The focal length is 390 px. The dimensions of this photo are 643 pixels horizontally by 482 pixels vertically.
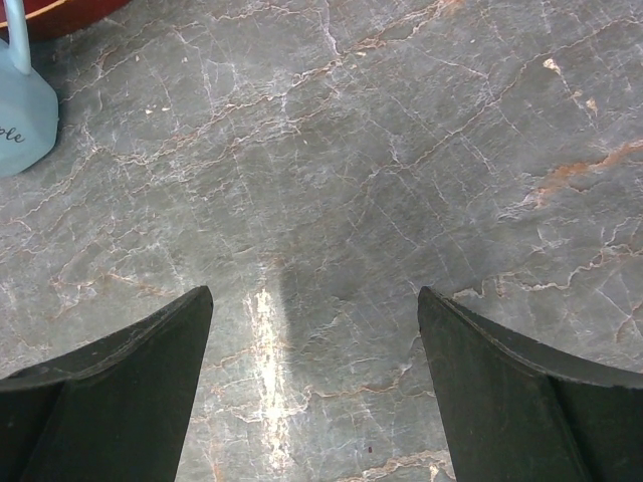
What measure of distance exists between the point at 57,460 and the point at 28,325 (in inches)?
7.99

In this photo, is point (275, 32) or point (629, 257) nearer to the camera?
point (629, 257)

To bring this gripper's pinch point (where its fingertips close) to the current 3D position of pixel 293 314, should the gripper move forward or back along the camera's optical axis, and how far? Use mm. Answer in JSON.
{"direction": "forward", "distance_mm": 41}

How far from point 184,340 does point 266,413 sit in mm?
89

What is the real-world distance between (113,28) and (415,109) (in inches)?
7.13

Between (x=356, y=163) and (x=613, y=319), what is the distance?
12.8 cm

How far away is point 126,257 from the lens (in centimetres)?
21.2

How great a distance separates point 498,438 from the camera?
0.083 m

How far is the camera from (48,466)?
63 millimetres

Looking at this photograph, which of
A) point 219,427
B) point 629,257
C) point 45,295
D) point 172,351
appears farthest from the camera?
point 45,295

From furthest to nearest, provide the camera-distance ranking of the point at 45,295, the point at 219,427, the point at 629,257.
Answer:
the point at 45,295
the point at 219,427
the point at 629,257

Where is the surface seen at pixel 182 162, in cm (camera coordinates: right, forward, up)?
(-7.3, 20.9, 4.3)

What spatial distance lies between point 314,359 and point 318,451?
4.2 cm

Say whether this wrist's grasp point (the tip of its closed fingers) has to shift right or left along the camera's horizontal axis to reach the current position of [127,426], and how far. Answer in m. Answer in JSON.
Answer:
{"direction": "left", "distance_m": 0.040}

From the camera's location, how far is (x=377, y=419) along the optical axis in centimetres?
17.8

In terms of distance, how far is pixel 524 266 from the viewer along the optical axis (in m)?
0.169

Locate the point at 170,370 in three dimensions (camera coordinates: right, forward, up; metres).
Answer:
(-0.041, 0.108, -0.035)

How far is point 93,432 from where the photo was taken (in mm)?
72

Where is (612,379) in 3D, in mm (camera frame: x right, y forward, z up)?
(49, 65, -23)

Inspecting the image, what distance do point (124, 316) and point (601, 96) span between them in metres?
0.253

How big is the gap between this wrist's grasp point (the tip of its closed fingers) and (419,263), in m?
0.057

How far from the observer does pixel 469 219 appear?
0.176 metres

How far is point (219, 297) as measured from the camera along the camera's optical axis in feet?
0.652

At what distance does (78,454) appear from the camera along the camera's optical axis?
0.068 meters

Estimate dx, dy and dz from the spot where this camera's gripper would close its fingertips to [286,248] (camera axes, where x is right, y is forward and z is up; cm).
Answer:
(-1.4, 4.4, 1.7)

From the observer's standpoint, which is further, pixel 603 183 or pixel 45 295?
pixel 45 295
